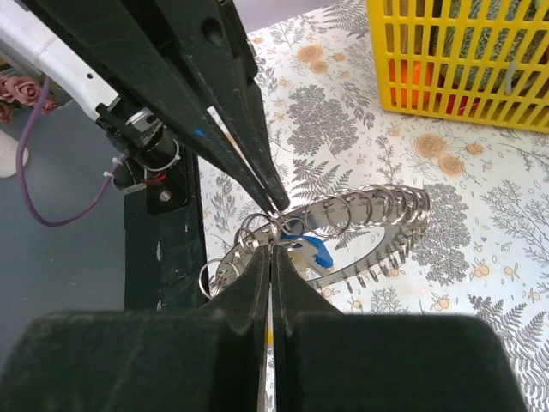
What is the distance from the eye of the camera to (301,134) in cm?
52.3

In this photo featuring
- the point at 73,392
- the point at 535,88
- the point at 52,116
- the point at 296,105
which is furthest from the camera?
the point at 52,116

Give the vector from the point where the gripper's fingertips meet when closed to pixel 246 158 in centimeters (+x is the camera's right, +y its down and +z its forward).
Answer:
(-1.1, -4.2, 0.0)

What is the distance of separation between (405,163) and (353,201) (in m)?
0.33

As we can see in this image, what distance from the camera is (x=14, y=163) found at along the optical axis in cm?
64.0

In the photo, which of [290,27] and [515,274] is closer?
[515,274]

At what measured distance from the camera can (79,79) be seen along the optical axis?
0.40 metres

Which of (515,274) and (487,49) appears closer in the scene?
(487,49)

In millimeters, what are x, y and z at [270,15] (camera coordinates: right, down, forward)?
(-9, -395, 682)

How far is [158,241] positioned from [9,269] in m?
0.27

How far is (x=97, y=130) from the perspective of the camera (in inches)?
25.53

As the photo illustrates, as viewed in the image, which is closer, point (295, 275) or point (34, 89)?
point (295, 275)

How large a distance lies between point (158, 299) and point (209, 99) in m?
0.38

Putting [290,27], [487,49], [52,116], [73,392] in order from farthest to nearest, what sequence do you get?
[52,116], [290,27], [487,49], [73,392]

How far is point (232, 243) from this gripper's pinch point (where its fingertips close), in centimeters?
32.3

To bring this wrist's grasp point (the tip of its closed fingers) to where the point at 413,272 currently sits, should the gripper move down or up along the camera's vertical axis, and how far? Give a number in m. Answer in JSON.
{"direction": "down", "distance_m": 0.054}

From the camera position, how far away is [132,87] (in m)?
0.13

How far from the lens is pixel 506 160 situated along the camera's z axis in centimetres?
42.5

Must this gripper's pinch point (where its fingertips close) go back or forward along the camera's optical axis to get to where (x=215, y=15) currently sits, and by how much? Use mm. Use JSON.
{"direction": "back", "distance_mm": 24}

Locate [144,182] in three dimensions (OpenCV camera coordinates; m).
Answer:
(-0.213, -0.045, 0.550)

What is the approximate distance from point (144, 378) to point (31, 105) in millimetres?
849

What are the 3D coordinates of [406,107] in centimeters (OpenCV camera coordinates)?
(18.4, -14.3, 47.0)

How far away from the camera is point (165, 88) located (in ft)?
0.43

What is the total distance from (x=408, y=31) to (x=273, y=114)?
0.25 m

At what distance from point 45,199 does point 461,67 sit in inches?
26.61

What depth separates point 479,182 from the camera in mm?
420

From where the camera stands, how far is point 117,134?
0.44m
